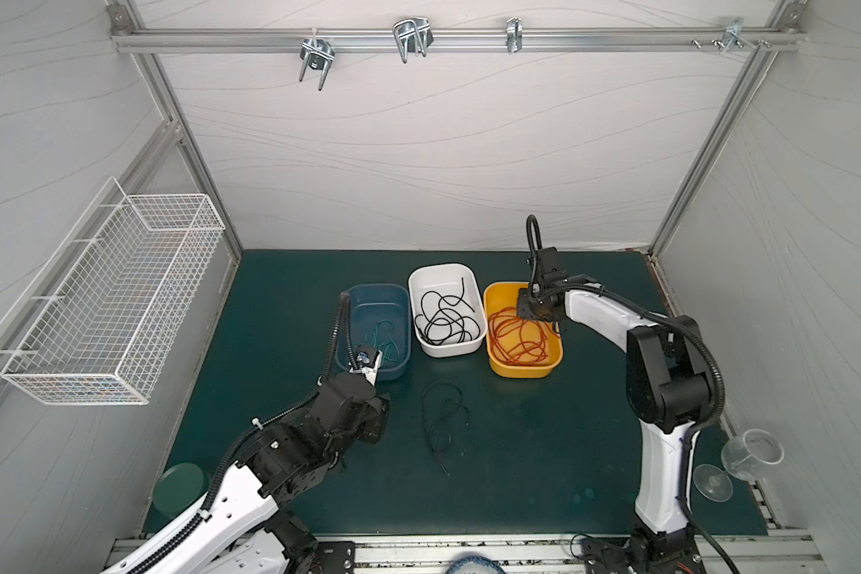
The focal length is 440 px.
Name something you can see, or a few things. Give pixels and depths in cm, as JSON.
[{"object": "black cable", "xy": [429, 417], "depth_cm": 93.9}, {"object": "clear glass jar", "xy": [736, 457], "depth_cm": 73.2}, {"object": "wine glass", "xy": [711, 482], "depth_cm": 83.5}]
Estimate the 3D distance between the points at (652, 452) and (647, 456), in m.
0.012
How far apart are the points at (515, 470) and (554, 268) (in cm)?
39.7
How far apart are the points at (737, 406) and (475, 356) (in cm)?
58.5
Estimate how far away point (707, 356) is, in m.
0.506
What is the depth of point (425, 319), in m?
1.056
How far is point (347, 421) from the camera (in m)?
0.556
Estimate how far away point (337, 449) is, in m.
0.573
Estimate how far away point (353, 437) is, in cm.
56.9
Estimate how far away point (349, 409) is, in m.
0.554
